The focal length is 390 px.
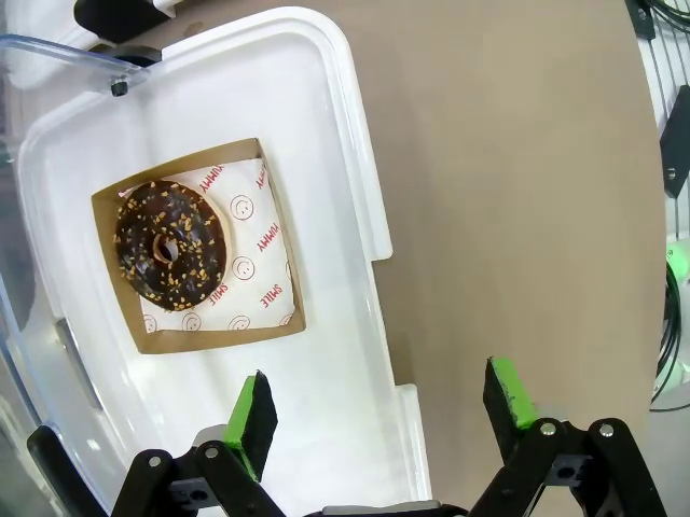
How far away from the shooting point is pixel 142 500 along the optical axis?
78 mm

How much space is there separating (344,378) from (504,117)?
230 millimetres

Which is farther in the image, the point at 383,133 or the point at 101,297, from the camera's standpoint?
the point at 101,297

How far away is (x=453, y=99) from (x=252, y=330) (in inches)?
8.53

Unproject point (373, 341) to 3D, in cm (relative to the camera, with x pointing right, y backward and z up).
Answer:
(2.2, -28.3, -5.8)

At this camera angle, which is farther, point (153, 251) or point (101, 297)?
point (101, 297)

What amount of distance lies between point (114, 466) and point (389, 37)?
462 mm

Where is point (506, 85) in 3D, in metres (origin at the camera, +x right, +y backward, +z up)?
(0.116, -0.243, 0.127)

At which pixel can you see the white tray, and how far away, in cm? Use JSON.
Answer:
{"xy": [216, 97], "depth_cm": 24.8}

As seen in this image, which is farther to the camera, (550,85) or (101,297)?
(101,297)

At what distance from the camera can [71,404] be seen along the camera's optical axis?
0.946ft

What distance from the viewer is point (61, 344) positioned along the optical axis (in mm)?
293

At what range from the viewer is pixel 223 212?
0.266 metres

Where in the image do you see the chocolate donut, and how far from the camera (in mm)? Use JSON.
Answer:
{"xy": [171, 242], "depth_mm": 250}

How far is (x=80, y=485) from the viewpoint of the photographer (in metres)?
0.112

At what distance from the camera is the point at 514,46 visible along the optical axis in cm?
23.5

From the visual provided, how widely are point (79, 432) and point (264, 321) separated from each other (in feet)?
0.741

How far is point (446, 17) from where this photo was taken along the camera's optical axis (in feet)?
0.768

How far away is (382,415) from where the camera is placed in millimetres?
302
